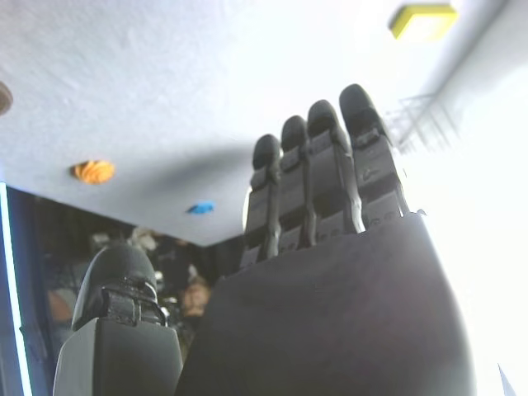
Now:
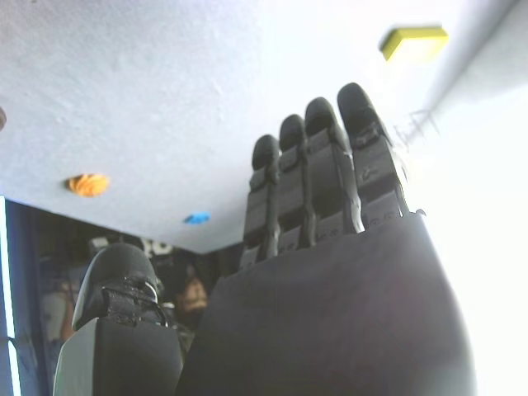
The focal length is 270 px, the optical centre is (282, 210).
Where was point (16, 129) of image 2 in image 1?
[22, 111]
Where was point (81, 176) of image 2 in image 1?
[87, 162]
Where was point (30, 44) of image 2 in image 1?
[38, 17]
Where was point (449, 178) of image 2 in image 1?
[453, 162]
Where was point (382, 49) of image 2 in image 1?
[391, 27]
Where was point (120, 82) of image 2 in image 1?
[129, 61]
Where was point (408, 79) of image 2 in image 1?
[415, 60]
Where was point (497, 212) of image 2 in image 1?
[502, 195]
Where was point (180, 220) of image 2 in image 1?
[184, 210]
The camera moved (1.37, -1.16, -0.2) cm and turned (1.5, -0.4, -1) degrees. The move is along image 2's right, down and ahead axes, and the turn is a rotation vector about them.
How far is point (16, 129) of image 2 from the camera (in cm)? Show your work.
Match in image 1: (22, 111)
Lens distortion: too large to triangulate
Estimated depth ≈ 22.8 cm
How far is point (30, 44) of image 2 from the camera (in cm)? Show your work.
Match in image 1: (38, 17)
Lens distortion: too large to triangulate
Estimated depth ≈ 17.0 cm
